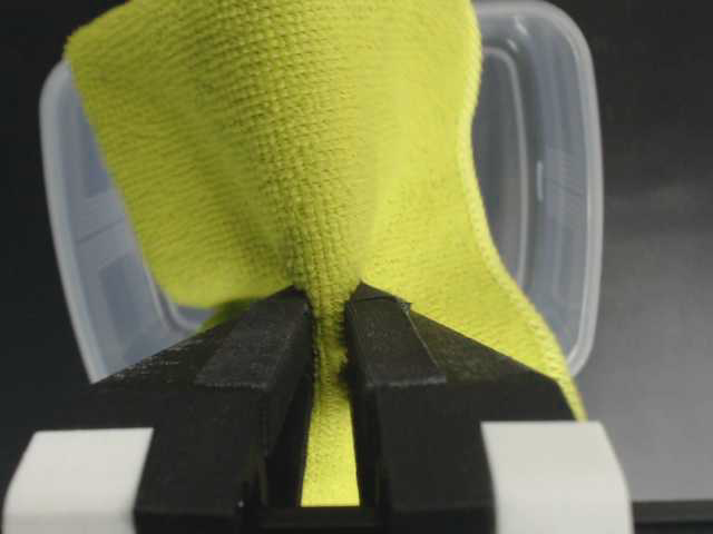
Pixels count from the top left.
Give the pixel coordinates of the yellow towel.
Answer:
x=302, y=166
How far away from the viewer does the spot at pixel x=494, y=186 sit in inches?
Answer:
13.8
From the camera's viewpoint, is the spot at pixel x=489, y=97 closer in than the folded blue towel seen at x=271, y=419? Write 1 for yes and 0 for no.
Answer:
not in this picture
